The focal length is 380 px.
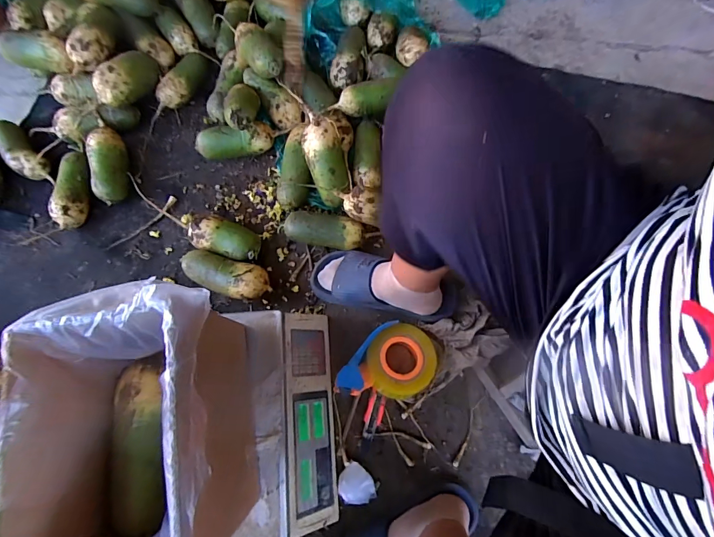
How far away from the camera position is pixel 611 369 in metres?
0.284

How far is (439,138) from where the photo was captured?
333 mm

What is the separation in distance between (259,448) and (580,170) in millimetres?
544

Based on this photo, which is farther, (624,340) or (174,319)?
(174,319)

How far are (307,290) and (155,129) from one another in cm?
47.9

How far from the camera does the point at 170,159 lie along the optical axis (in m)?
0.799

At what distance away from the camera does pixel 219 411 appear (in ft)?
1.799

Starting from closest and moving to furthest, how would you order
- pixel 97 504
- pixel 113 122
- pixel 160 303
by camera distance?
1. pixel 160 303
2. pixel 97 504
3. pixel 113 122

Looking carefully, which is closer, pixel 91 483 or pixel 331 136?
pixel 91 483

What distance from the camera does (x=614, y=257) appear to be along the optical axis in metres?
0.330

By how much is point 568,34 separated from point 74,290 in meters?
1.190

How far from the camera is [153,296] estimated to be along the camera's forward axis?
1.159ft

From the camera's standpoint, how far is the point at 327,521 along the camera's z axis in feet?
2.002

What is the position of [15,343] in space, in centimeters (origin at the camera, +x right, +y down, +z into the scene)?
(-32.2, 7.1, 35.6)

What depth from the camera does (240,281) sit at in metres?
0.667

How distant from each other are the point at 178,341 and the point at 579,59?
3.370 feet

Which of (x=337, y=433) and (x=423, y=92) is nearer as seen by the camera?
(x=423, y=92)

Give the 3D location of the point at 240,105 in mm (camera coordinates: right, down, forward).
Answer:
(-212, -295, 684)

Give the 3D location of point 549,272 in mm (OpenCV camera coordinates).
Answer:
(182, 3, 356)

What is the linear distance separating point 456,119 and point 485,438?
0.566 m

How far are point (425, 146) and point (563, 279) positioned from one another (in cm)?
17.9

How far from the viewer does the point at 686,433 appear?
0.228m

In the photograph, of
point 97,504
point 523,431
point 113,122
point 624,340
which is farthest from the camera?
point 113,122
